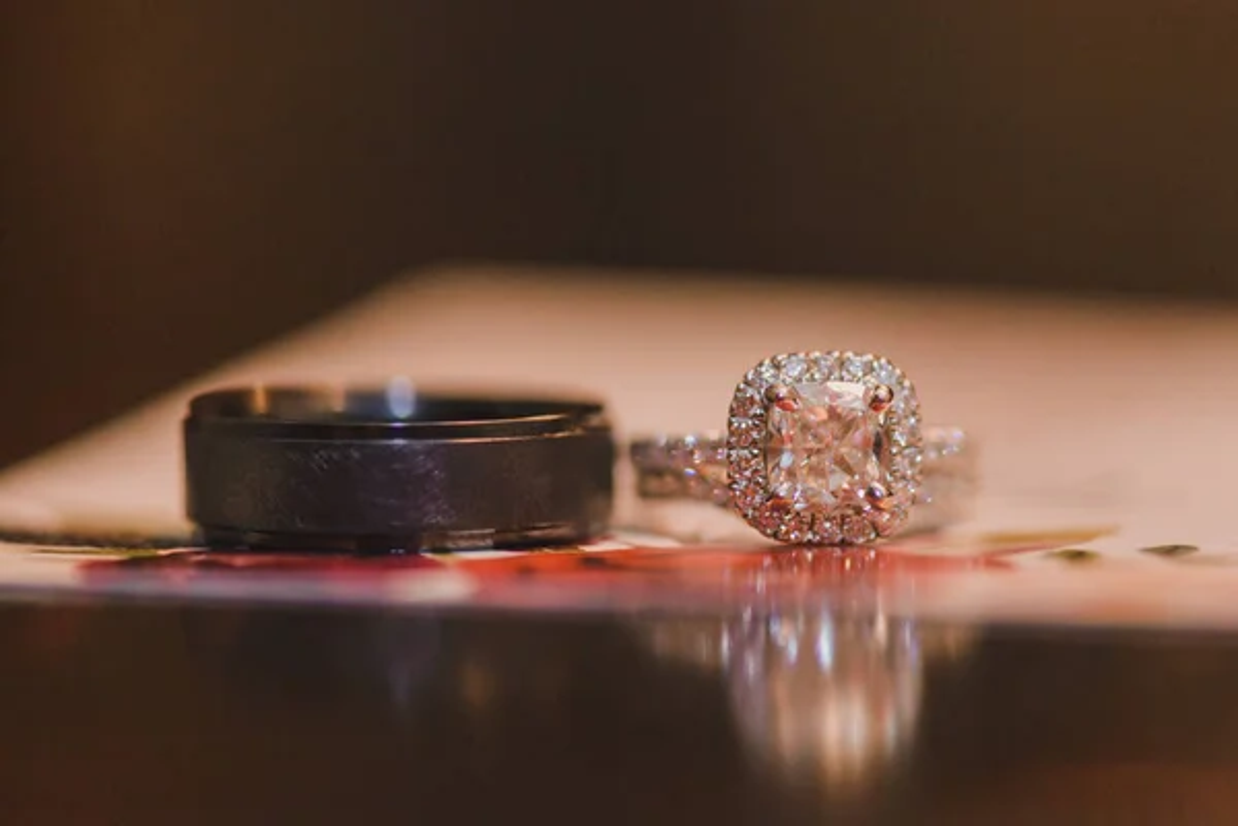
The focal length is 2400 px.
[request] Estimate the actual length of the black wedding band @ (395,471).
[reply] 2.2 centimetres
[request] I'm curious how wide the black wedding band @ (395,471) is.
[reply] 0.8 centimetres
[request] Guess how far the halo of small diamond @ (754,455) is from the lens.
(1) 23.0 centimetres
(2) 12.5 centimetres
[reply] (2) 12.5 centimetres
